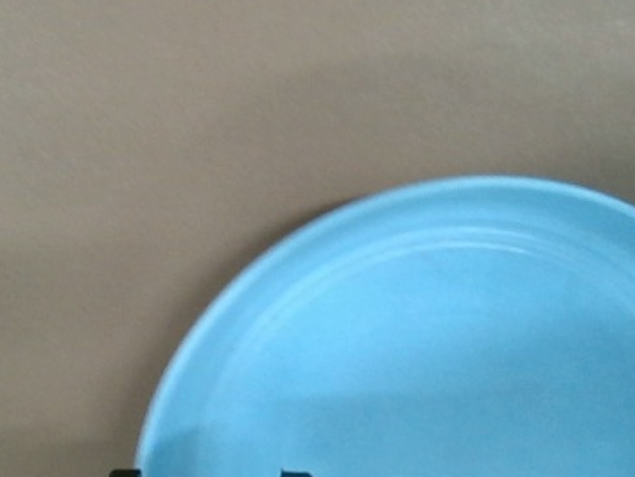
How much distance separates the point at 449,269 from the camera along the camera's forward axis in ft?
0.694

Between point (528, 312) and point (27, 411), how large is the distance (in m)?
0.159

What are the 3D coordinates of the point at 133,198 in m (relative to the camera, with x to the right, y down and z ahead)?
(-0.055, -0.012, 0.205)

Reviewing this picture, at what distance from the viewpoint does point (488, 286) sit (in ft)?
0.704

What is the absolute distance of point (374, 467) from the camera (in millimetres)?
221

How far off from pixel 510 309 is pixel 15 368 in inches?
6.07

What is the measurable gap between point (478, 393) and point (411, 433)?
0.024 m

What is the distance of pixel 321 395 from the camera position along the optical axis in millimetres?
214

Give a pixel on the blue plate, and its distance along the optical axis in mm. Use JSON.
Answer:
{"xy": [535, 370], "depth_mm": 222}

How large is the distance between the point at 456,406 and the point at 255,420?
0.063 m

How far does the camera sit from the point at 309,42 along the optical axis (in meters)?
0.205

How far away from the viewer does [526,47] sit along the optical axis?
213mm

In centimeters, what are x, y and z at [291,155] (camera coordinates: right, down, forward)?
(-0.8, -2.5, 20.9)

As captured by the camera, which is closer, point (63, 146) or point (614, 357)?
point (63, 146)

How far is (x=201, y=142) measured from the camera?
0.206 meters

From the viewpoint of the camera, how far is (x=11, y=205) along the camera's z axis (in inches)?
7.92

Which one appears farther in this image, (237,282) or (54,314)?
(54,314)
